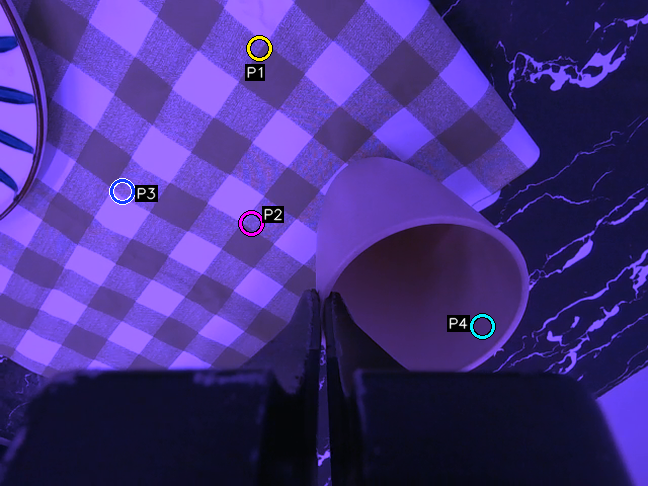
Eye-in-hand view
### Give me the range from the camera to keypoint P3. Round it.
about 9 in

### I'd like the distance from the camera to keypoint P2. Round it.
about 10 in

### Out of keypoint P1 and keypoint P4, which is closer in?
keypoint P4

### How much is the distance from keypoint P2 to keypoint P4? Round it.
about 6 in

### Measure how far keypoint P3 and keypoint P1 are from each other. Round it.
about 5 in

